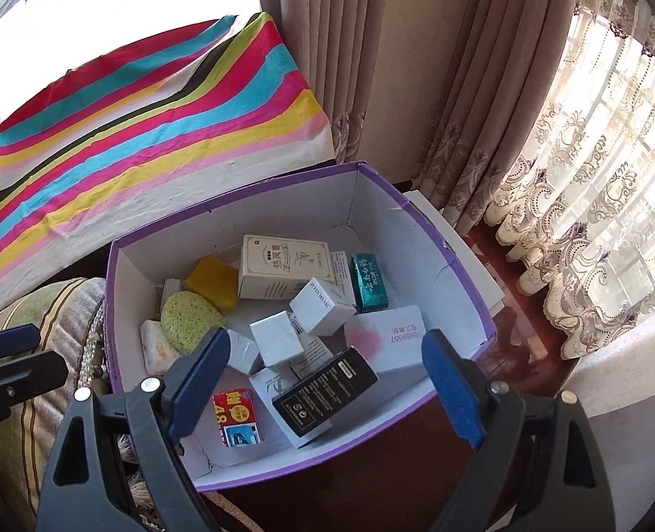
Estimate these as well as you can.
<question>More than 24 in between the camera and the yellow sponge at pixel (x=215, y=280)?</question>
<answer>no</answer>
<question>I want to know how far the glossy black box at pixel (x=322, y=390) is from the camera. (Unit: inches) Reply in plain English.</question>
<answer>The estimated depth of the glossy black box at pixel (x=322, y=390) from the camera is 8 in.</answer>
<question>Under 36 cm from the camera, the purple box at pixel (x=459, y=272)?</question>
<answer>yes</answer>
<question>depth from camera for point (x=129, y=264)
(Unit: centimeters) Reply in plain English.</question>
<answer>The distance from the camera to point (x=129, y=264) is 24 cm.</answer>
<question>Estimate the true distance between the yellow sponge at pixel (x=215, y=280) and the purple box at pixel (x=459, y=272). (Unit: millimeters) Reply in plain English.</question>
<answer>Straight-line distance, the yellow sponge at pixel (x=215, y=280) to the purple box at pixel (x=459, y=272): 261 mm.</answer>
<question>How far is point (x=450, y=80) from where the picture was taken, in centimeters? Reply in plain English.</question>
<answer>Point (x=450, y=80) sits 66 cm from the camera.</answer>
